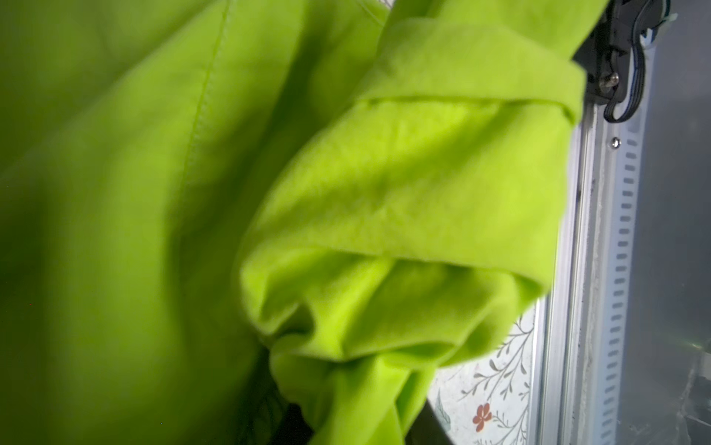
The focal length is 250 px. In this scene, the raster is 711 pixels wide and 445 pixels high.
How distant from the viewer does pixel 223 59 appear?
7.9cm

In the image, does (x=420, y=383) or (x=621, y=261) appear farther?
(x=621, y=261)

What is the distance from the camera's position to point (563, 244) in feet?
0.67

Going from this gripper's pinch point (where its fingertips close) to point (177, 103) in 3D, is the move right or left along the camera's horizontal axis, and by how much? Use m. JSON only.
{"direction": "left", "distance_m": 0.053}

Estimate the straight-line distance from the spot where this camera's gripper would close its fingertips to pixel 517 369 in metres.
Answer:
0.17

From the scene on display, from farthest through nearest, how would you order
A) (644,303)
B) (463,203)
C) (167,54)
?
(644,303)
(167,54)
(463,203)

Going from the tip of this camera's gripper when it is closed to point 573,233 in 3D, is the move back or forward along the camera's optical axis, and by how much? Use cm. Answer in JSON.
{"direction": "forward", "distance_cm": 11.3}

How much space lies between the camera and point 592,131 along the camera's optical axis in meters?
0.21

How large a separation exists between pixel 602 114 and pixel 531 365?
20.4cm

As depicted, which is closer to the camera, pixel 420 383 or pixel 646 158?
pixel 420 383

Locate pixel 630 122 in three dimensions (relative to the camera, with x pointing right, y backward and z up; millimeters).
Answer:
(247, -223, 83)

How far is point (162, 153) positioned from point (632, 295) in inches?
15.09

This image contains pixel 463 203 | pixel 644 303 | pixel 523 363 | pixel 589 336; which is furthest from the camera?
pixel 644 303

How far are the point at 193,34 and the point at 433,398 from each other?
0.685ft

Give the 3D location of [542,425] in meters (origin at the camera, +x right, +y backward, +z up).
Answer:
(0.157, -0.208, -0.160)

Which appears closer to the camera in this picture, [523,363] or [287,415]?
[287,415]

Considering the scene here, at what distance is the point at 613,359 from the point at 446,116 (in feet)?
1.08

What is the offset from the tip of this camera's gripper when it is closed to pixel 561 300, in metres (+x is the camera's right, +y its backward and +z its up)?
(0.172, -0.112, -0.011)

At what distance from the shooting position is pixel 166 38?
0.07 m

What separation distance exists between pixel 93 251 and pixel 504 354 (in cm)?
23.5

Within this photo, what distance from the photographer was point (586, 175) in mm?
209

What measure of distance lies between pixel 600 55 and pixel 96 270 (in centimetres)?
31.4

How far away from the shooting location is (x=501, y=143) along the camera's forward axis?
52 millimetres

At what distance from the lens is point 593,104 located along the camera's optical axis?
0.21 meters

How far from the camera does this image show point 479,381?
0.18 meters

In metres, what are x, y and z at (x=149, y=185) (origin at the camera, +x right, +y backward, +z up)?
(-0.060, -0.073, 0.010)

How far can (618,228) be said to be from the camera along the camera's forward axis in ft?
0.75
